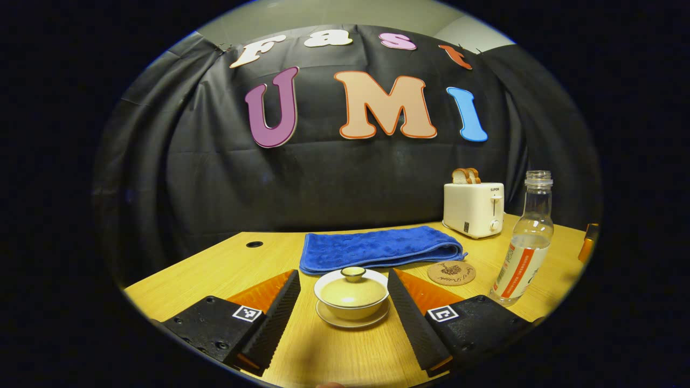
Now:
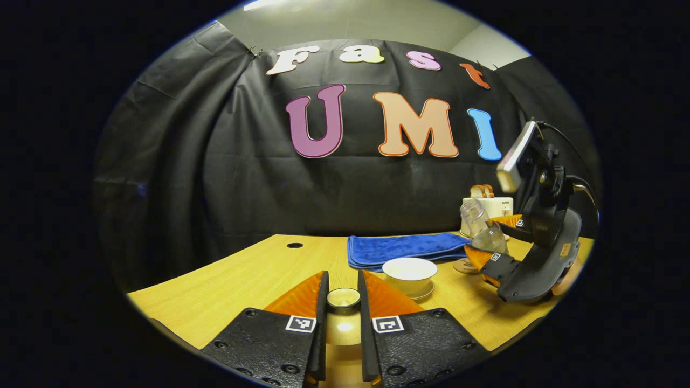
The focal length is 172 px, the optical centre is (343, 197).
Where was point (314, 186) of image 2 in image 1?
[275, 178]
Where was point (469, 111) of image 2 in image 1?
[448, 89]
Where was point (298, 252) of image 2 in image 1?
[255, 252]
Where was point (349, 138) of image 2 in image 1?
[308, 122]
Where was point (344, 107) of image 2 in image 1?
[301, 90]
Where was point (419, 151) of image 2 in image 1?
[389, 131]
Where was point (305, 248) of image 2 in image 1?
[264, 247]
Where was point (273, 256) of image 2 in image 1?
[227, 258]
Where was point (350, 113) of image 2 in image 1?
[309, 96]
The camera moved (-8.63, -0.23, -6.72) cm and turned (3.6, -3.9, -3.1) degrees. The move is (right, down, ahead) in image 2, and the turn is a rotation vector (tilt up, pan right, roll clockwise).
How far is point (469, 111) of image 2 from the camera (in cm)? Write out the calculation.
Same point in image 1: (448, 89)
Lens distortion: too large to triangulate
Estimated depth ≈ 54.5 cm
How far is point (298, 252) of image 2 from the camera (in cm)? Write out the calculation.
Same point in image 1: (255, 252)
Lens distortion: too large to triangulate
Estimated depth ≈ 46.1 cm
